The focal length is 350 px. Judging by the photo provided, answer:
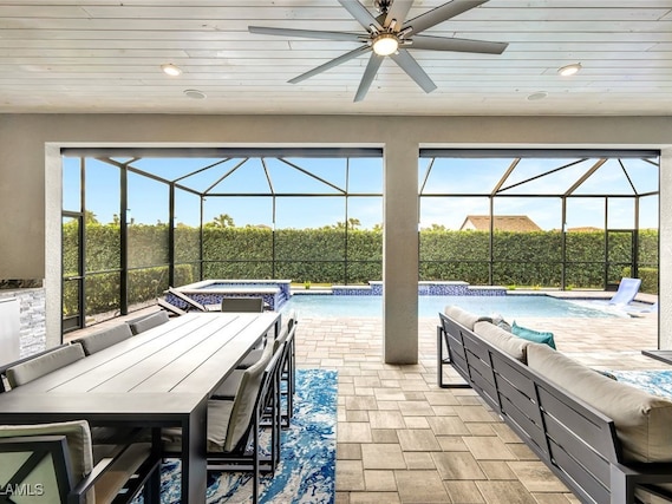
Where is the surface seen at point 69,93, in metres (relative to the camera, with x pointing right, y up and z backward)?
(-2.74, 1.63, -3.63)

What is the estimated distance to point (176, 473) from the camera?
7.00 feet

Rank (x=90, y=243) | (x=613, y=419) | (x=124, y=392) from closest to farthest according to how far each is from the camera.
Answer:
1. (x=613, y=419)
2. (x=124, y=392)
3. (x=90, y=243)

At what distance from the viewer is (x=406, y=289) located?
4189 millimetres

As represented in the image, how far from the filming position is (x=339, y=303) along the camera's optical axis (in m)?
9.12

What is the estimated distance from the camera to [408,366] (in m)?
4.09

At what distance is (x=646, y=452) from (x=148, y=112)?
4966 millimetres

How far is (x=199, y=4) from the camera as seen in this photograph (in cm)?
228

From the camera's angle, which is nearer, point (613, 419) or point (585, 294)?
point (613, 419)

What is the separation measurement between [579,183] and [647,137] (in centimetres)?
603

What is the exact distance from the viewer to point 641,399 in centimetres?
121

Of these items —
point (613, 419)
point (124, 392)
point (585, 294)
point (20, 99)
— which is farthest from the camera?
point (585, 294)

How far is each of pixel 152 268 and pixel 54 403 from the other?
6.67 metres

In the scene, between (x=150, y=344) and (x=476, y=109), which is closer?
(x=150, y=344)

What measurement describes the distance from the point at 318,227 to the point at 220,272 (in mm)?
3143

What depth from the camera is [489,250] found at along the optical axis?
9961 millimetres

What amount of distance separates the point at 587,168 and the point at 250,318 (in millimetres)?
9727

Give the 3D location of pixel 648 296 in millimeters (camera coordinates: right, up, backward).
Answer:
(8194, -1174, -9047)

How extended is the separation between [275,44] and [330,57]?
0.45 metres

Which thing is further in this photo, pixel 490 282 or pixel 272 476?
pixel 490 282

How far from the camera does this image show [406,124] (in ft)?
13.7

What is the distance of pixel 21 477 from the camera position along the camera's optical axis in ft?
3.41

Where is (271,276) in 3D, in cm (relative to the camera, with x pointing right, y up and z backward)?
(-190, -73, -1031)
